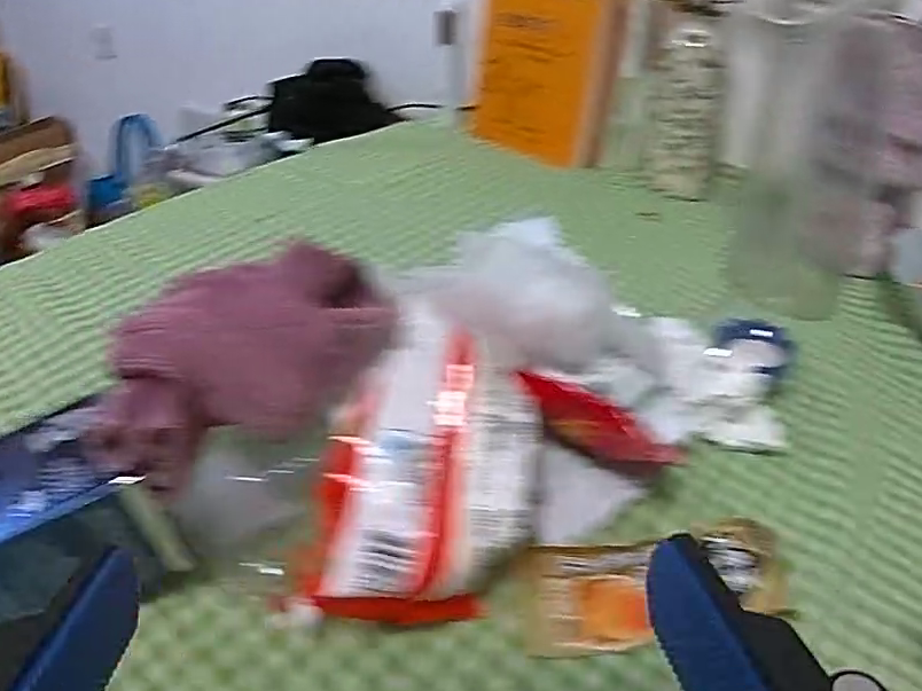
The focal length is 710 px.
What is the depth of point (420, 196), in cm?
63.9
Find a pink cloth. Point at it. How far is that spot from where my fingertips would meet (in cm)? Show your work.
Where the fingertips would meet: pixel (388, 540), depth: about 13.1 cm
Pink cloth: pixel (259, 347), depth: about 25.0 cm
Forward = object depth - fingertip depth = 25.0 - 13.1 = 11.9 cm
Right of the fingertips: about -4.6 cm
Down from the fingertips: about -3.8 cm
Distance = sqrt(forward^2 + right^2 + down^2) = sqrt(11.9^2 + (-4.6)^2 + (-3.8)^2) = 13.3 cm
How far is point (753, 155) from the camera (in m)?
0.459
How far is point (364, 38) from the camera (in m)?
1.034
